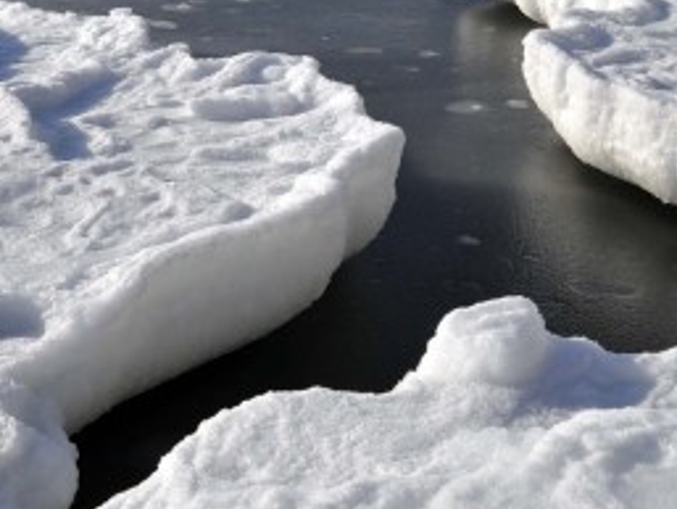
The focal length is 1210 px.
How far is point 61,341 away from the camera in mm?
3584

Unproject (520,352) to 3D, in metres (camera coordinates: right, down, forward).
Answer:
(0.48, 0.26, 3.23)

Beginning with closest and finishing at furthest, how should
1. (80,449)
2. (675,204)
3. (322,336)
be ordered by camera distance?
(80,449) → (322,336) → (675,204)

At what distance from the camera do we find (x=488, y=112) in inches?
275

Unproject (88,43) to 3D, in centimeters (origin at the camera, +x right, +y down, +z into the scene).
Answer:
(-149, -126, 722)

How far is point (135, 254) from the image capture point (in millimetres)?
4112

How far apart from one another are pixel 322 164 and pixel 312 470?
2178 millimetres

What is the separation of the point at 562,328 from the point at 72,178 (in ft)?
6.60

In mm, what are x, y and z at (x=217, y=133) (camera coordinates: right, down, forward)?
(-542, -546, 5445)

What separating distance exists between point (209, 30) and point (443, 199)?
369 centimetres

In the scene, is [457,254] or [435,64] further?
[435,64]

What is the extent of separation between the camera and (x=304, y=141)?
17.1 ft

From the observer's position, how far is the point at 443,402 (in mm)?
3126

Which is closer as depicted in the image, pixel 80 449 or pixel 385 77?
pixel 80 449

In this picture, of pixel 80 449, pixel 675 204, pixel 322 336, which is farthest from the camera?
pixel 675 204

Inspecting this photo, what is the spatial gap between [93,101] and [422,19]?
12.2ft

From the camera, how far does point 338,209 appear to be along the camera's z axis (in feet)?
14.6

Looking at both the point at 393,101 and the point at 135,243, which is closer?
the point at 135,243

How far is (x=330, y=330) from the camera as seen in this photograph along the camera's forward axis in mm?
4494

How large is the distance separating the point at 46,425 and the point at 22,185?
1586 mm

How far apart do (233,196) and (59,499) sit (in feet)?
5.41

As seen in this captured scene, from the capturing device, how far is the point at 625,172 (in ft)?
18.8

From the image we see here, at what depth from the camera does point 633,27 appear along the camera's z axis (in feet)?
21.6
